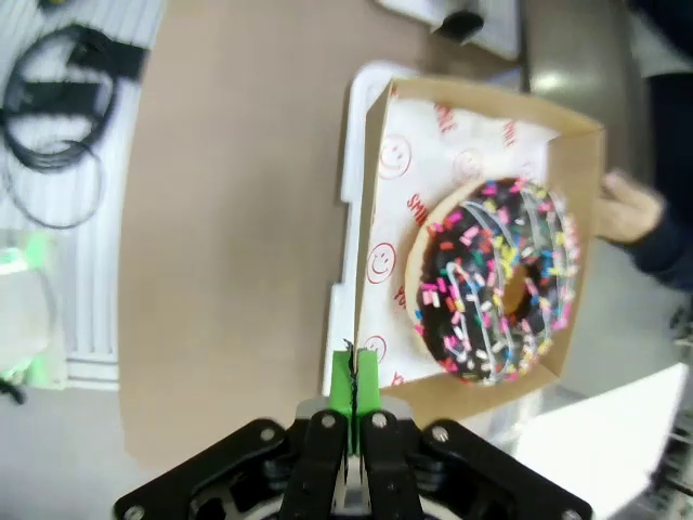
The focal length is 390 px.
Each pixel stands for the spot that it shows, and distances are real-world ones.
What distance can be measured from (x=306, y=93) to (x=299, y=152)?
0.251ft

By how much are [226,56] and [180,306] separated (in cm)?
30.1

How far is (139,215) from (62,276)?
220mm

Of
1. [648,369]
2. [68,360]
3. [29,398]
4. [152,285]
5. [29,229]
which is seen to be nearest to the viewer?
[152,285]

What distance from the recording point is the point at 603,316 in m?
2.23

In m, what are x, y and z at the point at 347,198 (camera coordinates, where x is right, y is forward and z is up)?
(0.000, 0.458, 0.082)

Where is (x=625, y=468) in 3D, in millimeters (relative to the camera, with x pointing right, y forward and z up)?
(1020, 1033, -735)

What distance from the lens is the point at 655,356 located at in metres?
2.81

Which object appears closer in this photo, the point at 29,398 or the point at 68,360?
the point at 68,360

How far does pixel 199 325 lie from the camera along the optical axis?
433 mm

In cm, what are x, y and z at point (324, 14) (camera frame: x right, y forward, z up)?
(-3.0, 44.5, 33.7)

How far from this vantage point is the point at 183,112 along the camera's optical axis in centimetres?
39.7

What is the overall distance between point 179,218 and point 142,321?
0.13 m

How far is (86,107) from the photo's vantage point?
0.45 meters

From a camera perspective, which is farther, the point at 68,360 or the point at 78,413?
the point at 78,413

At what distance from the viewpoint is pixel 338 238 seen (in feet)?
1.60

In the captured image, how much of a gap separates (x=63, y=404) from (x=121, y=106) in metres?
1.02

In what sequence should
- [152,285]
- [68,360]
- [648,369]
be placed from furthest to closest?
[648,369], [68,360], [152,285]

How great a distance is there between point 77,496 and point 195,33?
4.817 feet

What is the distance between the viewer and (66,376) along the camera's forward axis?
1.581ft

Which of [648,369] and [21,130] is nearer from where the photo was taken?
[21,130]

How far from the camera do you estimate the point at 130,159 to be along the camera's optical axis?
0.38 metres

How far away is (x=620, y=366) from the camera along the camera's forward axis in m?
2.45
